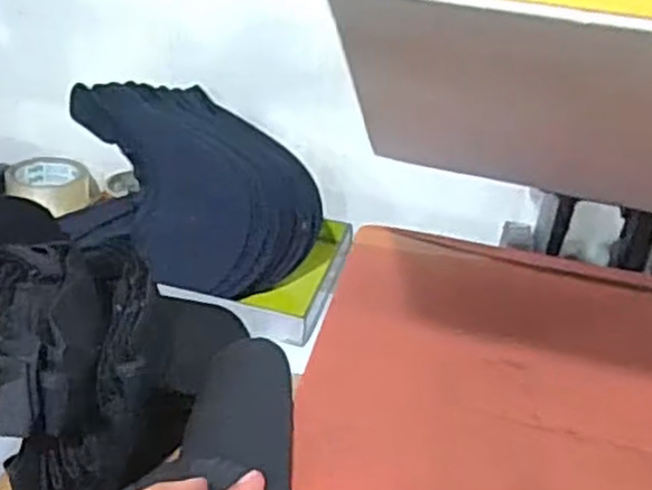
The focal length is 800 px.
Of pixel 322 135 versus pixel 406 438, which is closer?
pixel 406 438

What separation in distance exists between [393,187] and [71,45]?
0.407m

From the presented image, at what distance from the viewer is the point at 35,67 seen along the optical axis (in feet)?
3.008

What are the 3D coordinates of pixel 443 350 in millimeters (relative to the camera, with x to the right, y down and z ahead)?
(72, 66, 524)

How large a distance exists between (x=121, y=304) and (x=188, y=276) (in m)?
0.232

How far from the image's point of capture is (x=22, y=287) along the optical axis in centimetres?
52.6

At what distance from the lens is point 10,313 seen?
52.6 cm

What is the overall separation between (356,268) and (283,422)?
17.6 centimetres

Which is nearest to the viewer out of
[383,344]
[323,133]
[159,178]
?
[383,344]

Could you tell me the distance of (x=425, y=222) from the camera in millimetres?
902

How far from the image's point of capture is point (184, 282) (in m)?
0.802

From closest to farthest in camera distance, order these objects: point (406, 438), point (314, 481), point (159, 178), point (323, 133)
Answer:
point (314, 481)
point (406, 438)
point (159, 178)
point (323, 133)

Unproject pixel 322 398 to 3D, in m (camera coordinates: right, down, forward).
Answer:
(-0.003, 0.087, 0.459)

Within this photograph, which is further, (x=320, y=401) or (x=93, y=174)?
(x=93, y=174)

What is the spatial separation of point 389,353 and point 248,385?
0.091m

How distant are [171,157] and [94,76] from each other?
189 mm

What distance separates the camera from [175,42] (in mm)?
875

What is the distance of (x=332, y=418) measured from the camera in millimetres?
446

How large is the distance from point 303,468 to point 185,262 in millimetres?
427

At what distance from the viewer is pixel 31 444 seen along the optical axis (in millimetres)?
490

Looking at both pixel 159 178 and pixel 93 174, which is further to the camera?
pixel 93 174

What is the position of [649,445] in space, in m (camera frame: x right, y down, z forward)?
(0.174, 0.109, 0.471)

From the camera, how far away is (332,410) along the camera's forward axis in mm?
452
